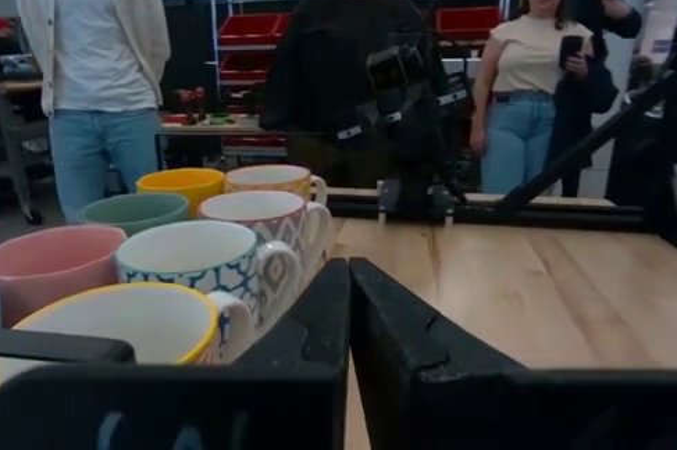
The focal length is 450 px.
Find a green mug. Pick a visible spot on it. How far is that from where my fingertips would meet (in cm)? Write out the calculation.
Where the fingertips would meet: at (355, 283), depth ≈ 11.0 cm
Green mug: at (132, 209), depth ≈ 40.7 cm
Ahead = object depth - fingertip depth = 40.7 - 11.0 = 29.7 cm
Right of the fingertips ≈ -17.4 cm
Down from the fingertips ≈ -1.5 cm
Straight-line distance = sqrt(ahead^2 + right^2 + down^2) = sqrt(29.7^2 + (-17.4)^2 + (-1.5)^2) = 34.5 cm
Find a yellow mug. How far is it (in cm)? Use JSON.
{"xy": [196, 185], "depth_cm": 44.8}
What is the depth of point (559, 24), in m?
2.14
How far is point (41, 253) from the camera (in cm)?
31.2
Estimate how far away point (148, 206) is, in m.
0.41
